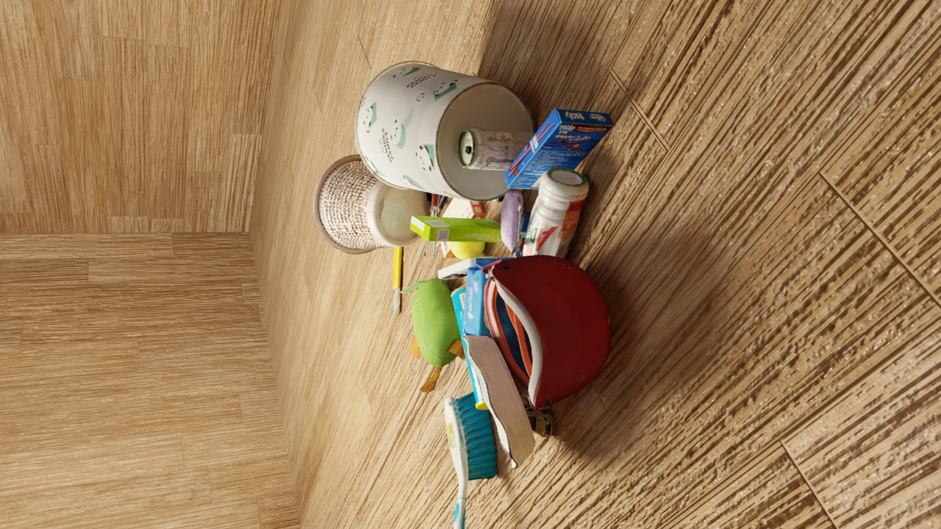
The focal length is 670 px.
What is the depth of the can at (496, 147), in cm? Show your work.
Edges: (459, 136), (529, 140)
Physical size parallel to the image plane ≈ 10.3 cm
Size in pixels = √((529 − 459)² + (140 − 136)²) = 70 px
Depth = focal length × physical size / size in pixels = 670 × 10.3 / 70 = 98.6 cm
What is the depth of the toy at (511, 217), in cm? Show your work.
Edges: (515, 189), (509, 251)
Physical size parallel to the image plane ≈ 10.0 cm
Size in pixels = √((515 − 509)² + (251 − 189)²) = 62 px
Depth = focal length × physical size / size in pixels = 670 × 10.0 / 62 = 108.1 cm
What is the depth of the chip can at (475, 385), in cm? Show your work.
Edges: (457, 288), (480, 410)
Physical size parallel to the image plane ≈ 21.6 cm
Size in pixels = √((480 − 457)² + (410 − 288)²) = 124 px
Depth = focal length × physical size / size in pixels = 670 × 21.6 / 124 = 116.7 cm
